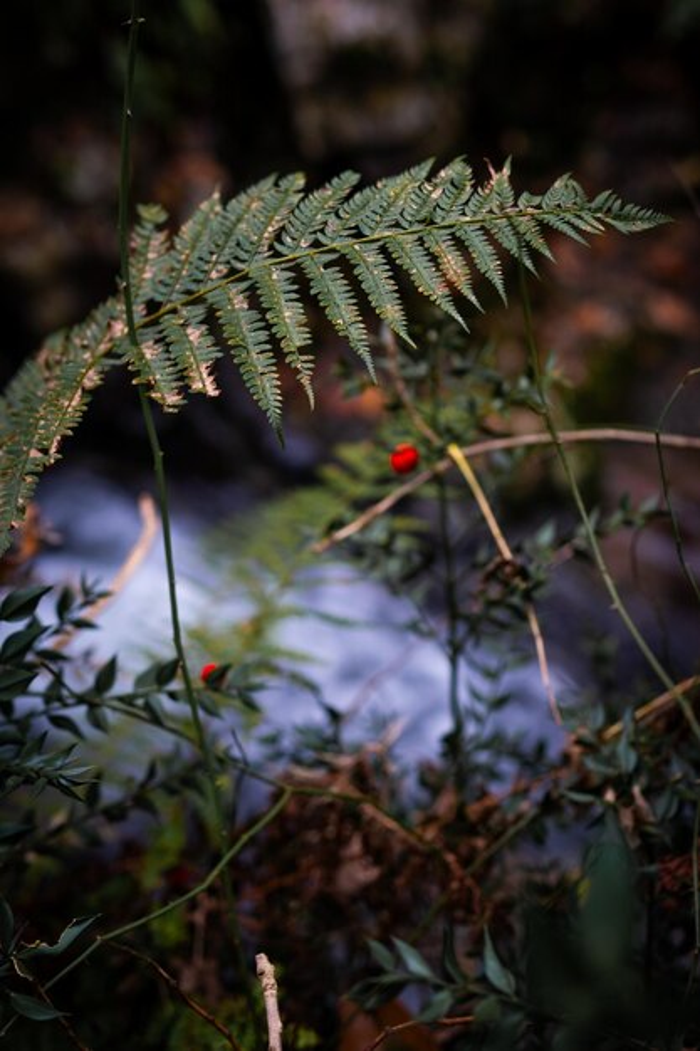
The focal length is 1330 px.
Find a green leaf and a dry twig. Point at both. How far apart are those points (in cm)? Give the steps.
Green leaf: at (62, 939), depth ~ 54.2 cm
Dry twig: at (126, 566), depth ~ 81.9 cm
Gap across the image ~ 14.5 cm
Depth gap = 81.9 - 54.2 = 27.7 cm
Straight-line distance = sqrt(gap across the image**2 + depth gap**2) = sqrt(14.5**2 + 27.7**2) = 31.3 cm
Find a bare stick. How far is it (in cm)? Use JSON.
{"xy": [507, 558], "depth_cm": 70.7}
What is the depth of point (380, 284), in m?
0.576
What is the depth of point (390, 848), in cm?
72.6
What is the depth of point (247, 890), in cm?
76.0
